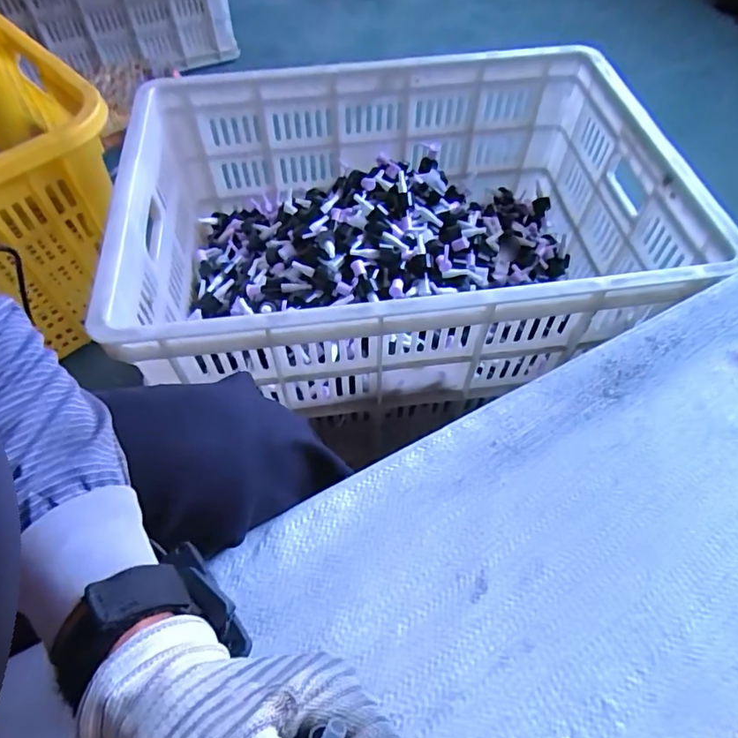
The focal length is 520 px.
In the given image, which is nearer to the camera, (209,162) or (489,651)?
(489,651)

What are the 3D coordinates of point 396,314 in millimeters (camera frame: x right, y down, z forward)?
(27, -54, 511)

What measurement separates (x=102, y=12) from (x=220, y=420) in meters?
1.53

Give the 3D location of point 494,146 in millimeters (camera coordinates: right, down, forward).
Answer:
(219, -388, 901)

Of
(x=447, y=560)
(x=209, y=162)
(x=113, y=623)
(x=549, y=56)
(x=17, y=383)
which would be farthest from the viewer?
(x=209, y=162)

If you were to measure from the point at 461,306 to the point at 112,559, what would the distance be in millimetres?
373

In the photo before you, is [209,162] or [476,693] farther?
[209,162]

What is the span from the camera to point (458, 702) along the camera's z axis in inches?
12.35

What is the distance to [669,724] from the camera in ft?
1.01

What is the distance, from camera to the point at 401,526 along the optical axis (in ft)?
1.22

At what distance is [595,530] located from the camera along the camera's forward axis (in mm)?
370

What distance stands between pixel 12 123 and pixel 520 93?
99.8cm

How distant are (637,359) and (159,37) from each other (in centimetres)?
152.4

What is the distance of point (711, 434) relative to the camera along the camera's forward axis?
1.336 ft

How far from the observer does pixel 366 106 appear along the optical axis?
2.622 ft

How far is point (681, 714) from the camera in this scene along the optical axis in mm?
311

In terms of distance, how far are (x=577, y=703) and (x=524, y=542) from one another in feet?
0.31

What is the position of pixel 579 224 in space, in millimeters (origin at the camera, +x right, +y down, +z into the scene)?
(341, -235, 841)

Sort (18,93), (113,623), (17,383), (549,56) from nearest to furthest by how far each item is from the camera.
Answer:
(113,623)
(17,383)
(549,56)
(18,93)

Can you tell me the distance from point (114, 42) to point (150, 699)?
1658mm

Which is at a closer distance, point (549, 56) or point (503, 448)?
point (503, 448)

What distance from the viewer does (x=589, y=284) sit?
516 millimetres

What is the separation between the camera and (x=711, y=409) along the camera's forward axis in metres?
0.42
